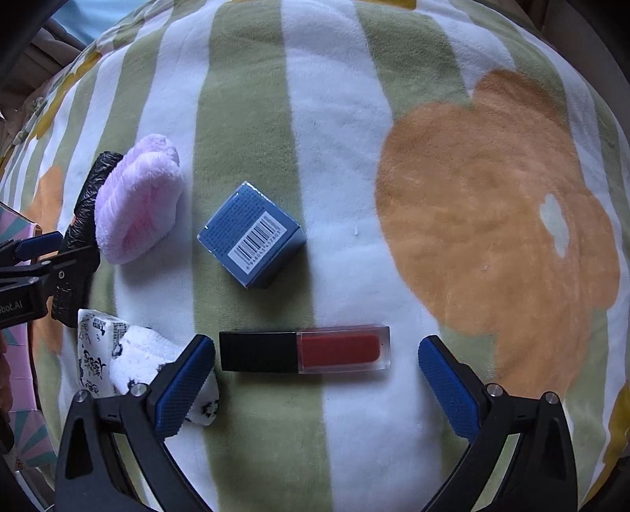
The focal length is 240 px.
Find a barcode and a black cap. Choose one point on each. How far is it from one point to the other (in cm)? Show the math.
Barcode: at (265, 232), depth ≈ 10.4 cm
Black cap: at (259, 353), depth ≈ 10.7 cm
Offset in the image plane ≈ 5.6 cm
Depth offset = 10.7 − 10.4 = 0.3 cm
Total distance = √(offset in the image plane² + depth offset²) = √(5.6² + 0.3²) = 5.6 cm
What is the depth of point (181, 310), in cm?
12.5
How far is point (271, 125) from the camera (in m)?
0.133
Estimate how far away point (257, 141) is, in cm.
13.4
